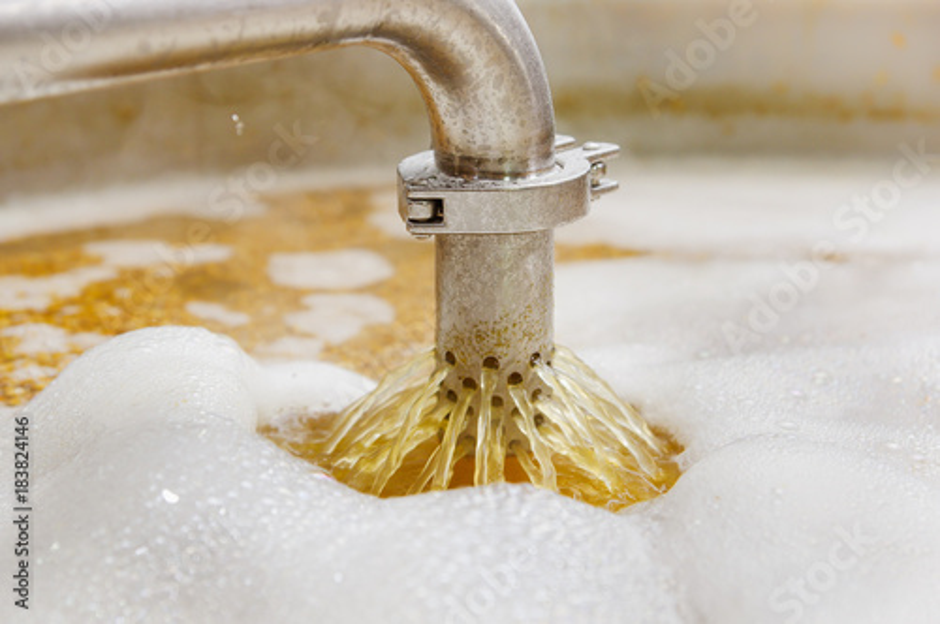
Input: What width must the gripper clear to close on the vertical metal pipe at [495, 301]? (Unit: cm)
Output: 4.6 centimeters
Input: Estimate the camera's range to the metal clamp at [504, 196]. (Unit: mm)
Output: 625 millimeters
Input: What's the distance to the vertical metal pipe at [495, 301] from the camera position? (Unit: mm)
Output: 656 millimeters
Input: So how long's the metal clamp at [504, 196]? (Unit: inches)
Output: 3.2 inches
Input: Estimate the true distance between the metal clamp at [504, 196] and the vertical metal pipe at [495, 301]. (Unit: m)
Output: 0.050 meters
